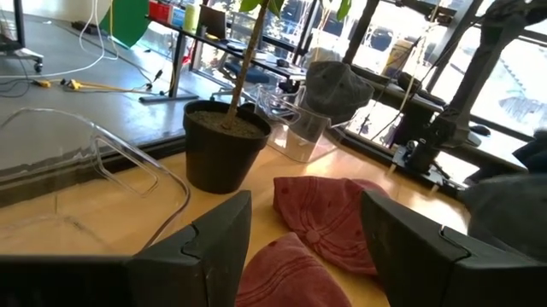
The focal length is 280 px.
Operator: How far is the surface at (159, 280) from where the picture was taken? Report lengths in inches.
Robot: 1.6 in
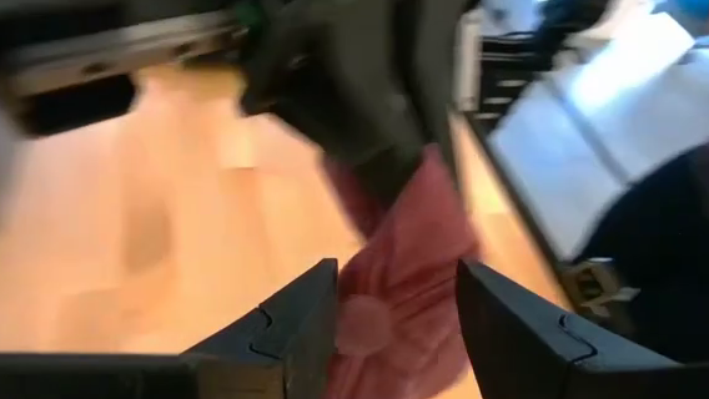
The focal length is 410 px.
Operator: How far is the surface at (568, 316) from where the picture was taken? Report lengths in inches.
Robot: 2.8 in
